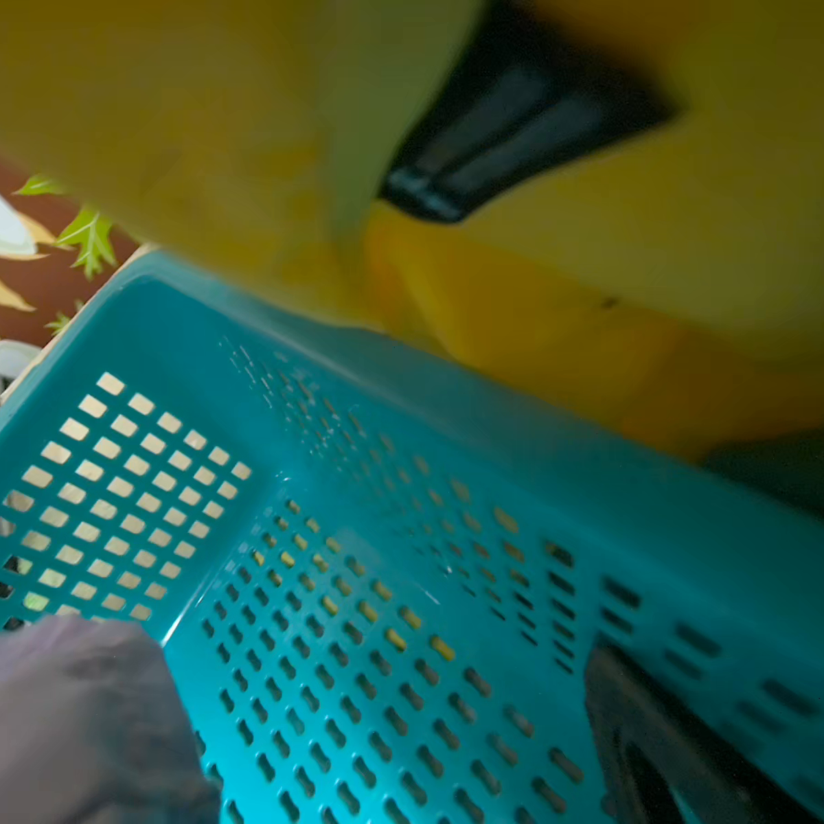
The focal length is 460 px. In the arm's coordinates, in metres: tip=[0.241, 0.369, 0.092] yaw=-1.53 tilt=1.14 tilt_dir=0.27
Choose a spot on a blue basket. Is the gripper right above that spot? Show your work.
Blue basket: at (380, 544)
Spot straight below the gripper: (466, 710)
Gap right in the image ~ -0.026 m
Gap up in the image ~ 0.055 m
Image right, in the arm's axes = (cos(yaw), sin(yaw)) = (cos(-1.53), sin(-1.53)) = (0.041, -0.999)
Image up, in the arm's axes = (-sin(yaw), cos(yaw)) = (0.999, 0.041)
Move = gap right * image right + gap up * image up = -0.026 * (0.041, -0.999) + 0.055 * (0.999, 0.041) = (0.054, 0.028) m
New position = tip + move = (0.241, 0.369) + (0.054, 0.028) = (0.295, 0.397) m
Distance to move = sqrt(0.054**2 + 0.028**2) = 0.061 m
Lined up (within 0.02 m)? 0.061 >= 0.02, so no
